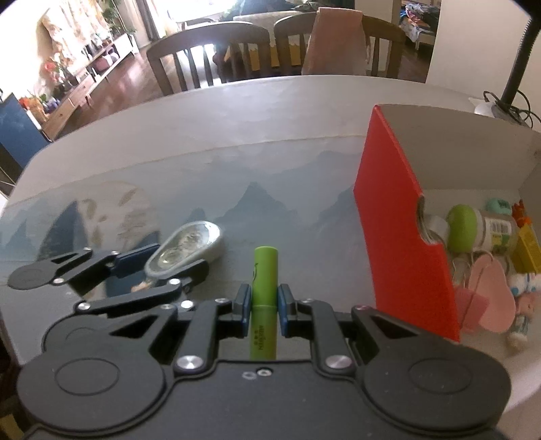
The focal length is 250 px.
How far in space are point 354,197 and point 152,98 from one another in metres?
2.489

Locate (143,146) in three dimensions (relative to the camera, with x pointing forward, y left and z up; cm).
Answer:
(34.6, 18.9, 13.6)

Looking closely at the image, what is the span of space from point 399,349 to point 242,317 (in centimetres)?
5.8

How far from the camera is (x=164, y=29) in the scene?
3123mm

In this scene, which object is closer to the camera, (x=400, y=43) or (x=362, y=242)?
(x=362, y=242)

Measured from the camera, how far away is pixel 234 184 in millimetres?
282

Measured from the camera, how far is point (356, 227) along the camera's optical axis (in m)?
0.237

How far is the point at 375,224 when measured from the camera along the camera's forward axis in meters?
0.196

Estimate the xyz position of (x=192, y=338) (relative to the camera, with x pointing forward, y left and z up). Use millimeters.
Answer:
(66, 21, -30)

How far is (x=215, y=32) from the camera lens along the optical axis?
61.4 cm

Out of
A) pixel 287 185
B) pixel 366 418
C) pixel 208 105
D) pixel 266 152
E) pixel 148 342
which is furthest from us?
pixel 208 105

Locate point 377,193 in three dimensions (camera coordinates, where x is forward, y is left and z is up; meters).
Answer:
(0.185, -0.089, 0.032)

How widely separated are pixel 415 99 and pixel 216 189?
0.368m

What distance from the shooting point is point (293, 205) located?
0.849 feet

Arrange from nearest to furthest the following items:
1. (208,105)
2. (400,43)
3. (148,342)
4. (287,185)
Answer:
(148,342)
(287,185)
(208,105)
(400,43)

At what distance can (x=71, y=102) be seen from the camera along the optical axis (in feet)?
6.116

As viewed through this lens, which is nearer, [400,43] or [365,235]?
[365,235]

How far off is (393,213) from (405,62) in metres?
2.740

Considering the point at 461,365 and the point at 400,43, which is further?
the point at 400,43

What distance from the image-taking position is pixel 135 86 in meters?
2.310

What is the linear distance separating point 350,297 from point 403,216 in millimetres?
94

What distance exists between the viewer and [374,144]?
0.175 m

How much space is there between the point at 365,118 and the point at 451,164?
15.0 cm
